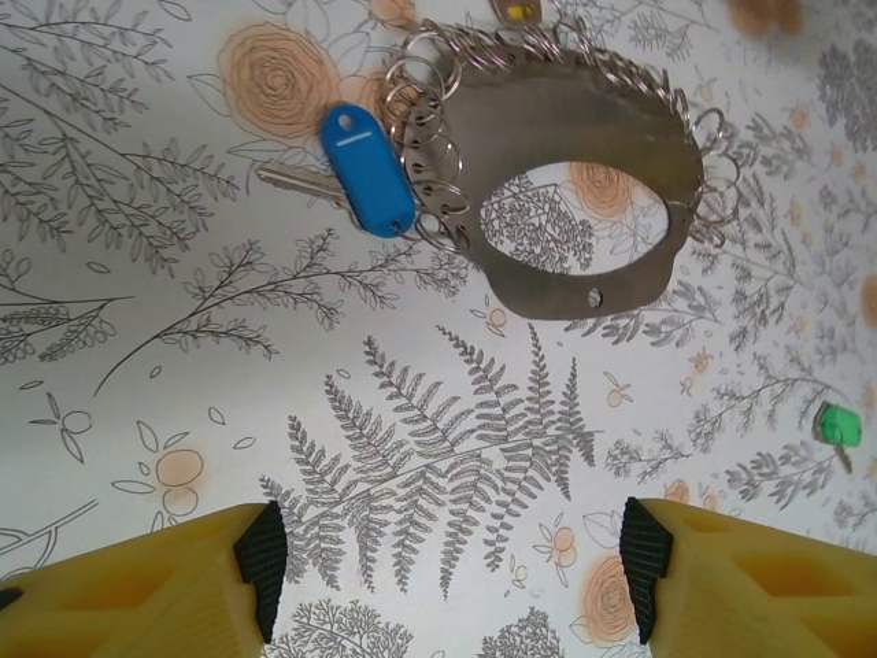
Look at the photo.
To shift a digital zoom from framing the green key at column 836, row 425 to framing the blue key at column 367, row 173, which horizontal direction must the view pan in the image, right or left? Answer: left
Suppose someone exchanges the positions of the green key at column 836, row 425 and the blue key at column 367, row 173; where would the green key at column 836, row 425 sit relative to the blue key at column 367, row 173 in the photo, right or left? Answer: left
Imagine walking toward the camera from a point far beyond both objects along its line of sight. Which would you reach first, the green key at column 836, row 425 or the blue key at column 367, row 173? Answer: the green key
